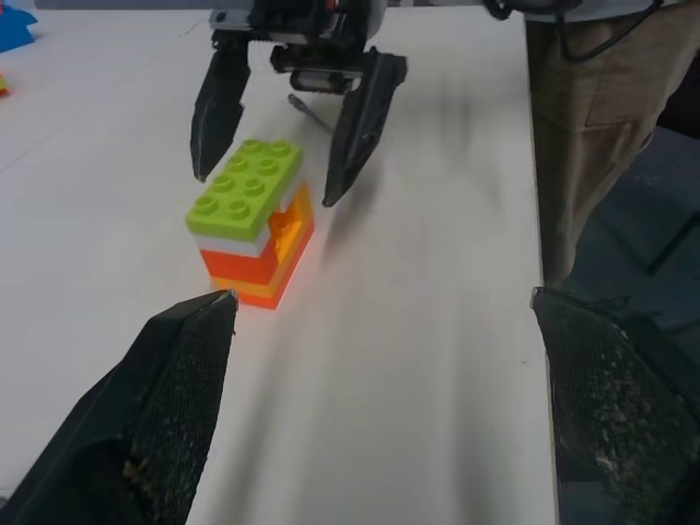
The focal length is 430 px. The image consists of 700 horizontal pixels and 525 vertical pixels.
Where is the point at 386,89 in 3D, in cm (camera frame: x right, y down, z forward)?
(1.8, -8.5, 21.3)

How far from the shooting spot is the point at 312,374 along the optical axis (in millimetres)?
178

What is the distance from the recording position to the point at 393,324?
0.192 m

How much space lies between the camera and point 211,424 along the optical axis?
0.270 ft

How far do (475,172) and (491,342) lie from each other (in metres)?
0.123

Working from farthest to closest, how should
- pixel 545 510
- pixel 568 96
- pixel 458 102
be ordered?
1. pixel 568 96
2. pixel 458 102
3. pixel 545 510

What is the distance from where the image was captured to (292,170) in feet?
0.682

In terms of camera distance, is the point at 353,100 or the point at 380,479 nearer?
the point at 380,479

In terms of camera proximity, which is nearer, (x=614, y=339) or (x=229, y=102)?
(x=614, y=339)

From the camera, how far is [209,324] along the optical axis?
0.279 feet

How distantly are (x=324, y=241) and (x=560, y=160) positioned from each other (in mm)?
573

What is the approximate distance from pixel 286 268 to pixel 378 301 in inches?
1.93

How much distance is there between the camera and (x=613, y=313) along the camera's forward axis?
0.245ft

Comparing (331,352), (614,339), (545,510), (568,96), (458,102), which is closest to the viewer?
(614,339)

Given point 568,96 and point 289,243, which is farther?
point 568,96

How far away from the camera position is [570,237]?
772 mm

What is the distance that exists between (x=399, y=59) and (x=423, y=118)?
0.348 feet

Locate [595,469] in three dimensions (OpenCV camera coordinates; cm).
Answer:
(4.2, 3.6, 7.4)

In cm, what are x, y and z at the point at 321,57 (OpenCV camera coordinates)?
(-1.5, -10.4, 22.1)

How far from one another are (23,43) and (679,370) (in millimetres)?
792

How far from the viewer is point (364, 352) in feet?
0.601

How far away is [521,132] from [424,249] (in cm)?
13.6

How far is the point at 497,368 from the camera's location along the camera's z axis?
0.172 metres
